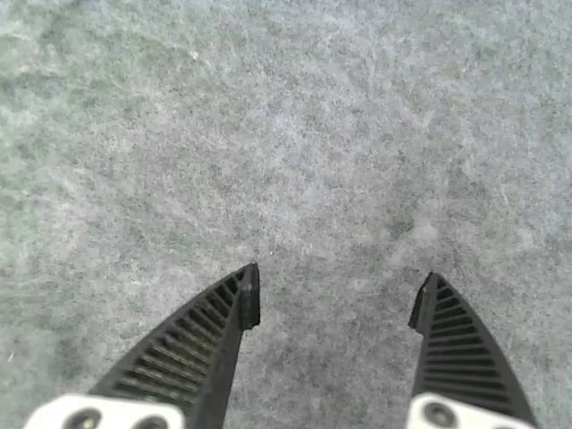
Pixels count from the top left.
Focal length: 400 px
How far is the surface at (239, 222) from me, looking through this camera (centimetres)? A rough figure will do.
16 cm, roughly.
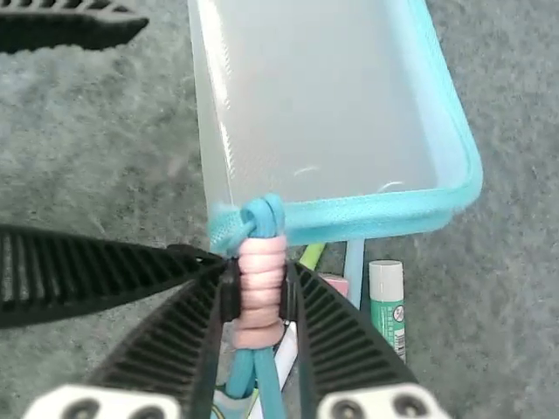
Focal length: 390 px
How far is the surface at (74, 286) from me, looking through this camera (centimetres)? A rough figure will do.
11 cm, roughly.
